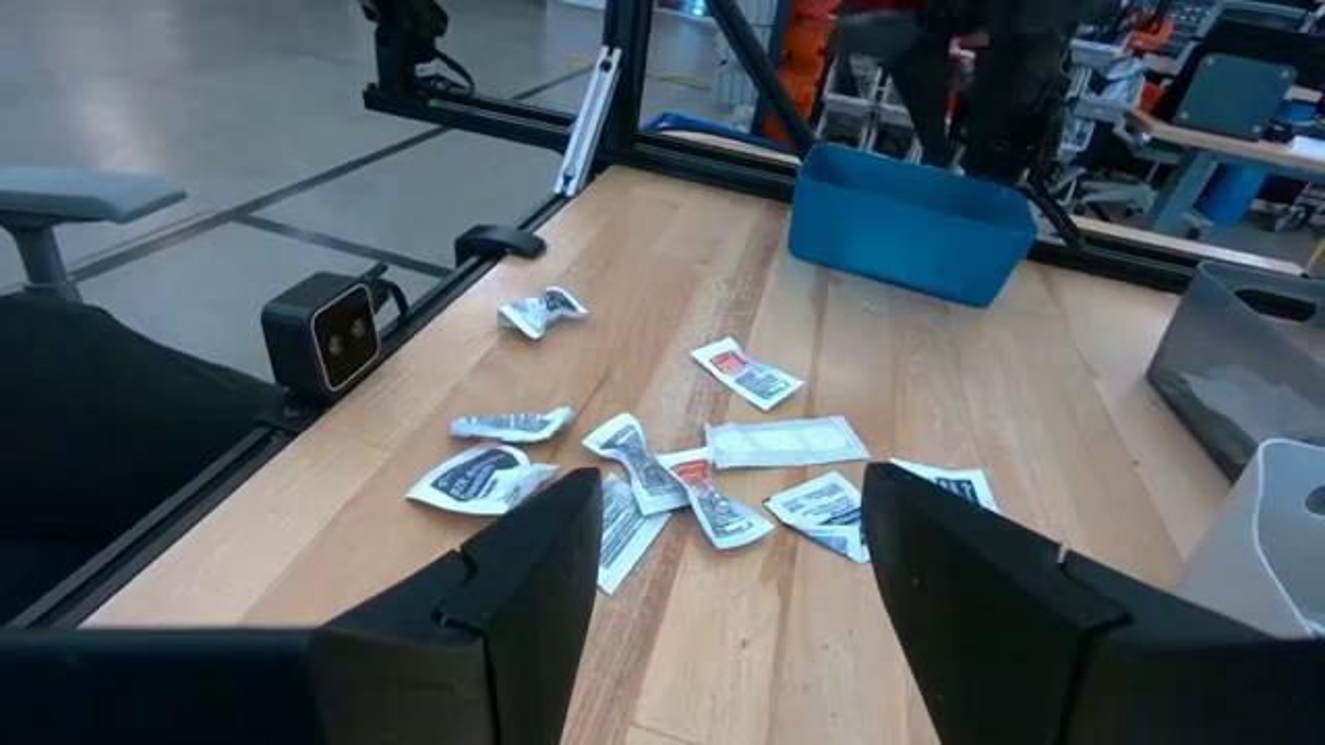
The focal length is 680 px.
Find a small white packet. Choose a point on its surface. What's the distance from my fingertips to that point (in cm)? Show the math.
Where the fingertips would meet: pixel (734, 486), depth ≈ 10.9 cm
Small white packet: pixel (760, 383), depth ≈ 39.4 cm
Forward = object depth - fingertip depth = 39.4 - 10.9 = 28.5 cm
Right of the fingertips ≈ 4.3 cm
Down from the fingertips ≈ -1.1 cm
Straight-line distance = √(forward² + right² + down²) = √(28.5² + 4.3² + (-1.1)²) = 28.8 cm
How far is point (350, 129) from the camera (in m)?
2.81
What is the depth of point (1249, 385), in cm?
37.8
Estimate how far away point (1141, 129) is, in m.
1.75
